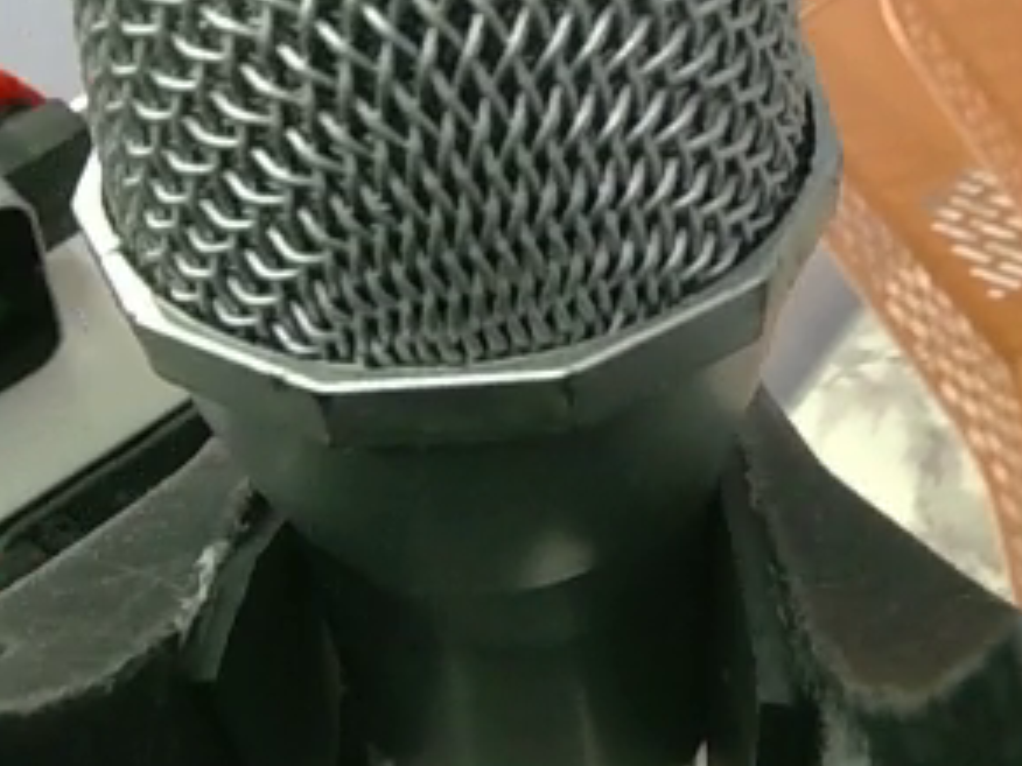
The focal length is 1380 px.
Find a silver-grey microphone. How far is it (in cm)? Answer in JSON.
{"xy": [463, 180], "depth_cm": 8.2}
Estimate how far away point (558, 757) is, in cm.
11.0
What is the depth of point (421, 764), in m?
0.113
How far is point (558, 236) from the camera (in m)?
0.085
